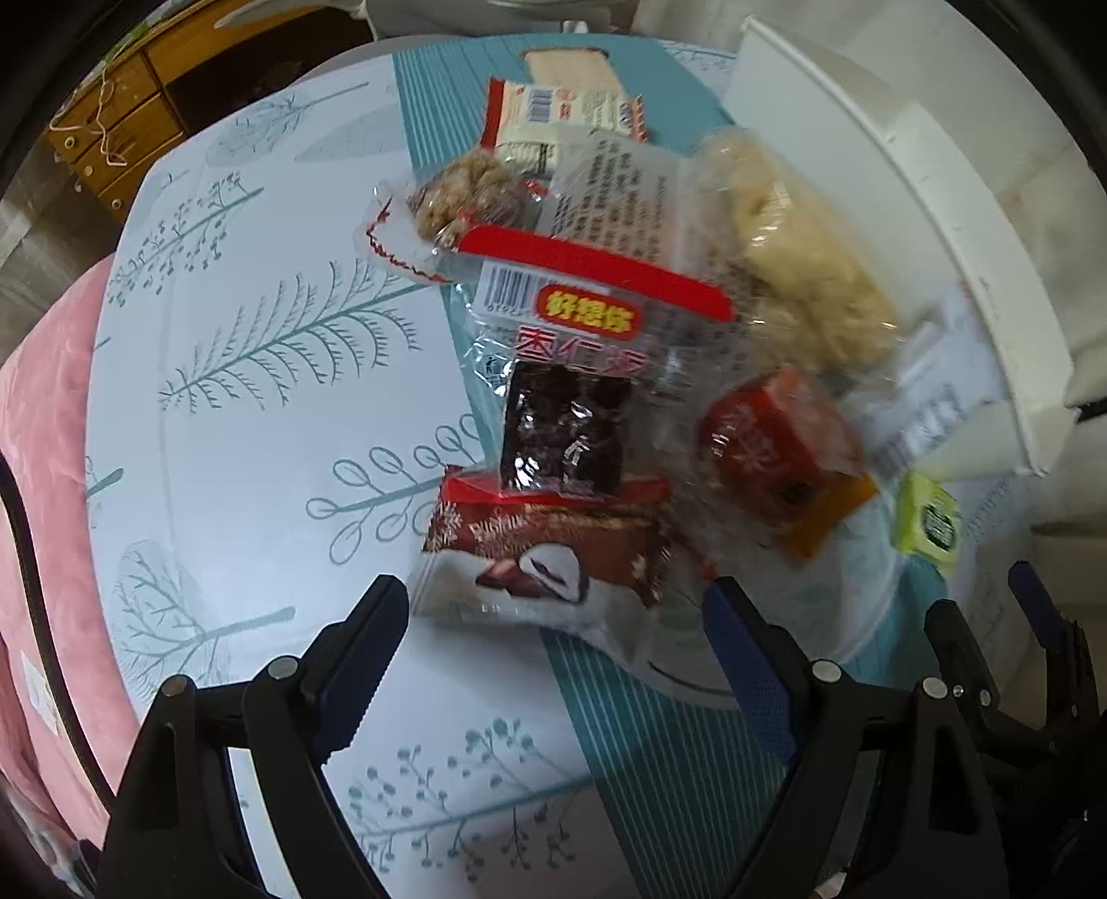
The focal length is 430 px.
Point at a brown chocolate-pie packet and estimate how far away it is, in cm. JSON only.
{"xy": [547, 561], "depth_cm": 13.0}
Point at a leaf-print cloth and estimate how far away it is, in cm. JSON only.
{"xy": [263, 332], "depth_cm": 14.7}
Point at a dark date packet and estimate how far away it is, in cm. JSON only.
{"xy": [564, 436], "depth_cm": 12.9}
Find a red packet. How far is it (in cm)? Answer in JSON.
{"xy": [775, 443], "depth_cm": 11.7}
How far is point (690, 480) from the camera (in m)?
0.146
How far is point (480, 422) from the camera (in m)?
0.151
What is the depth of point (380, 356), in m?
0.151
